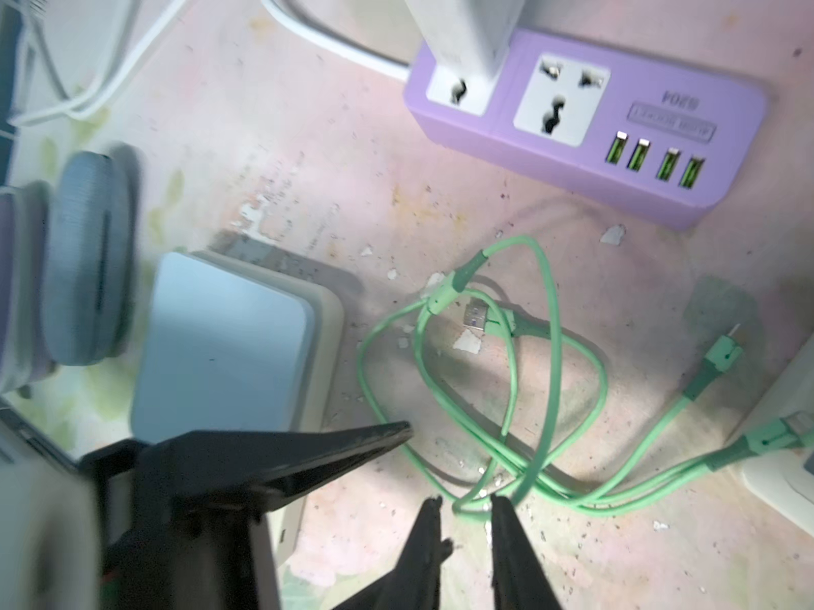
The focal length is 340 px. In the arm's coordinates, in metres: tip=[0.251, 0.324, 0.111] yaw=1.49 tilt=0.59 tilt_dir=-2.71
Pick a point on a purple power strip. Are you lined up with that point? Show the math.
Purple power strip: at (692, 111)
Spot straight below the gripper: (516, 423)
Gap right in the picture ≈ 0.078 m
Gap up in the picture ≈ 0.136 m
Picture right, in the arm's axes = (cos(yaw), sin(yaw)) = (cos(1.49), sin(1.49)) = (0.081, 0.997)
Picture up, in the arm's axes = (-sin(yaw), cos(yaw)) = (-0.997, 0.081)
Move = gap right × picture right + gap up × picture up = 0.078 × (0.081, 0.997) + 0.136 × (-0.997, 0.081) = (-0.129, 0.089) m
Goal = tip + move = (0.251, 0.324) + (-0.129, 0.089) = (0.122, 0.413) m
Distance to move = √((-0.129)² + 0.089²) = 0.157 m
Lined up (within 0.02 m)? 0.157 ≥ 0.02, so no
